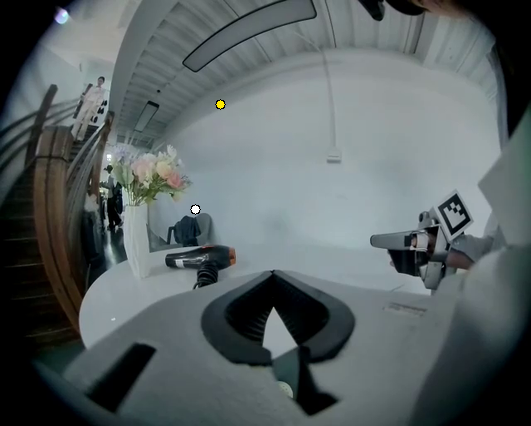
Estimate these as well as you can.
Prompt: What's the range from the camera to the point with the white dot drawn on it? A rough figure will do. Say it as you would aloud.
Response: One hundred forty-one centimetres.

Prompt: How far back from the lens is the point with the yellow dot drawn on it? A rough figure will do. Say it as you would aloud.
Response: One hundred twenty-one centimetres.

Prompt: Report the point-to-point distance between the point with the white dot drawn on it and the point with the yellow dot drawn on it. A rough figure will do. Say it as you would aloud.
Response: One hundred thirty-four centimetres.

